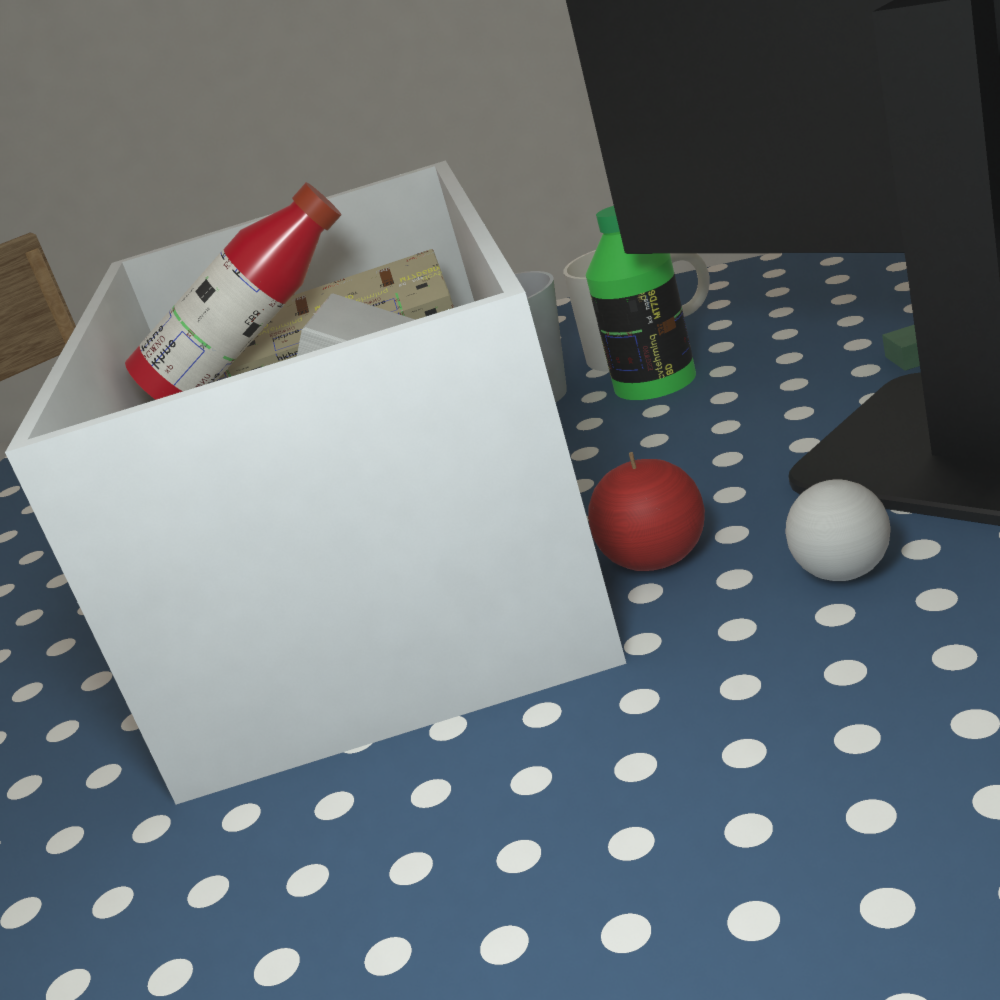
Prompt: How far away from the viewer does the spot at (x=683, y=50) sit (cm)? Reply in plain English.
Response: 81.2 cm or so.

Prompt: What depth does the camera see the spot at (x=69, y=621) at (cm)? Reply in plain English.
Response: The depth is 95.1 cm.

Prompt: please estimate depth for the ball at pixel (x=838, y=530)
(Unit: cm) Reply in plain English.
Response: That's 69.3 cm.

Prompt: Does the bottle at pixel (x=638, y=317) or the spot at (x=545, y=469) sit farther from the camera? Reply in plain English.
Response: That's the bottle at pixel (x=638, y=317).

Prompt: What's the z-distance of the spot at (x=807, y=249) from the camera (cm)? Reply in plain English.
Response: 82.3 cm.

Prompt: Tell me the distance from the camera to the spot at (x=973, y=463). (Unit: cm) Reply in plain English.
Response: Its depth is about 78.2 cm.

